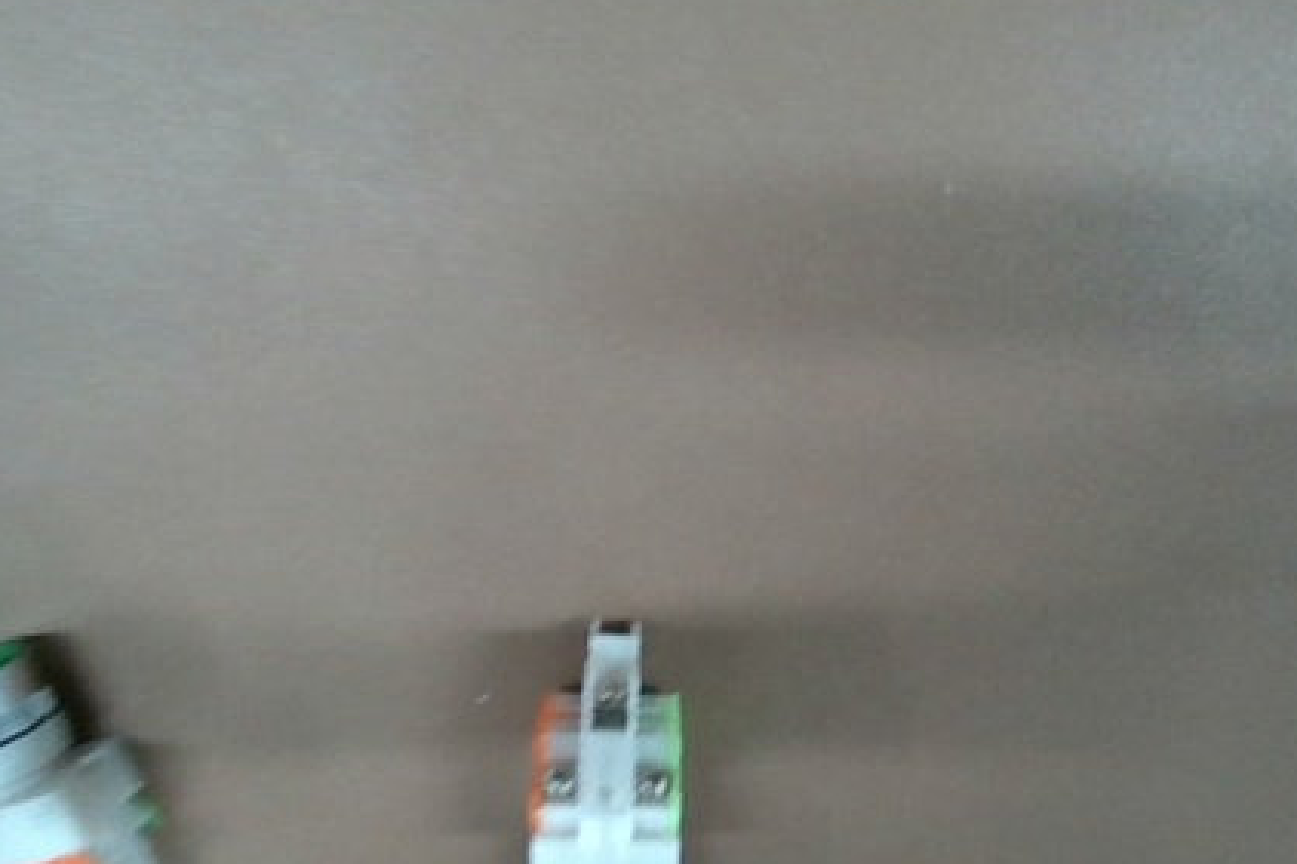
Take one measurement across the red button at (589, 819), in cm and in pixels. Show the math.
Real size: about 3.1 cm
Edge pixels: (530, 819), (683, 819)
Size in the image = 683 - 530 = 153 px
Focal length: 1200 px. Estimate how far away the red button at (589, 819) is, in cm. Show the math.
Depth = focal length * real size / size in the image = 1200 * 3.1 / 153 = 24.3 cm
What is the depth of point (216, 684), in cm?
26.5
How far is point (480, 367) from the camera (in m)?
0.248
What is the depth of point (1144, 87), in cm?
23.7
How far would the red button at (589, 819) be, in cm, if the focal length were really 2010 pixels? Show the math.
Depth = focal length * real size / size in the image = 2010 * 3.1 / 153 = 40.7 cm
